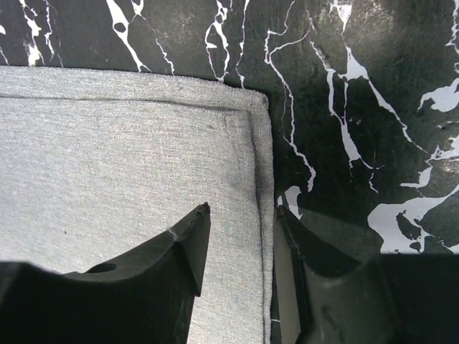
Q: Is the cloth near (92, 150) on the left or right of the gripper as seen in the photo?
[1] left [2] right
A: 1
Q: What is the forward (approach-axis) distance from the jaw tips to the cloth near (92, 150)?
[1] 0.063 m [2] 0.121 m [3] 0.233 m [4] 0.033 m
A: 1
